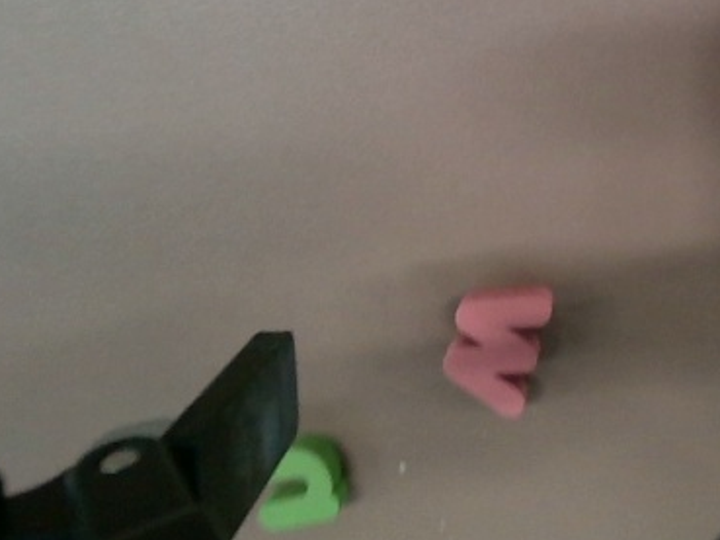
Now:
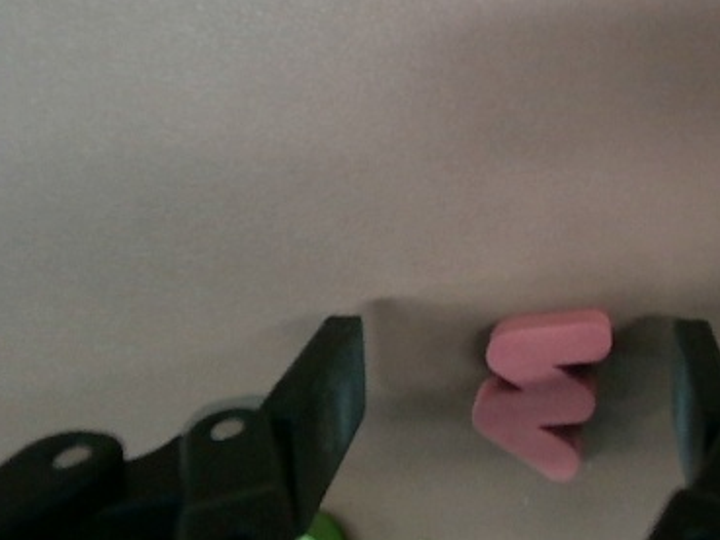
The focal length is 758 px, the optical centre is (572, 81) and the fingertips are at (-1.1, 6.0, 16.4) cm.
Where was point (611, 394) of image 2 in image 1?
[549, 350]
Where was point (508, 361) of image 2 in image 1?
[472, 323]
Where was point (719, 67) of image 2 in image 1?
[639, 103]
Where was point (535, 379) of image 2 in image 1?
[493, 338]
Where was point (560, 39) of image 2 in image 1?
[519, 78]
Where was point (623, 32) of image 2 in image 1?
[567, 75]
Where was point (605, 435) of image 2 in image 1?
[545, 382]
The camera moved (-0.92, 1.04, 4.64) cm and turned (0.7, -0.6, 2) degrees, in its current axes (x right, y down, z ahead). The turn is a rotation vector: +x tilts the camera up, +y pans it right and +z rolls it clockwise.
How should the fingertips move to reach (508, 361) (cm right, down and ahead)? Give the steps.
Same point in image 1: (472, 323)
Lens distortion: small
Without the rotation = (472, 323) rotated by (-0.7, 0.6, -2) degrees = (488, 336)
Disparity in y = 336 - 361 = -25 px
Pixels from centre = 336 - 81 = 255 px
Depth = (focal length · move down - pixels from centre · move ahead) / disparity = (758 · 1.04 - 255 · 4.64) / (-25) = (788.32 - 1183.2) / (-25) = -394.88 / (-25) = 15.8 cm
Right of the camera = (x - centre x) · depth / focal length = (508 - 572) · 15.8 / 758 = -1.3 cm
Down from the camera = (y - centre y) · depth / focal length = (361 - 81) · 15.8 / 758 = 5.8 cm
Offset = (right, down, depth) - fingertips = (-1.3, 5.8, 15.8) - (-1.1, 6.0, 16.4) = (-0.2, -0.2, -0.6) cm
Between the fingers? yes
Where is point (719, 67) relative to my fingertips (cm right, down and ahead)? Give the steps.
Same point in image 1: (639, 103)
Lens distortion: small
Without the rotation = (639, 103) rotated by (-0.7, 0.6, -2) degrees = (648, 110)
Disparity in x = 648 - 719 = -71 px
Pixels from centre = 648 - 572 = 76 px
Depth = (focal length · move right - pixels from centre · move ahead) / disparity = (758 · (-0.92) - 76 · 4.64) / (-71) = (-697.36 - 352.64) / (-71) = -1050 / (-71) = 14.8 cm
Right of the camera = (x - centre x) · depth / focal length = (719 - 572) · 14.8 / 758 = 2.9 cm
Down from the camera = (y - centre y) · depth / focal length = (67 - 81) · 14.8 / 758 = -0.3 cm
Offset = (right, down, depth) - fingertips = (2.9, -0.3, 14.8) - (-1.1, 6.0, 16.4) = (4.0, -6.3, -1.6) cm
Between the fingers? no
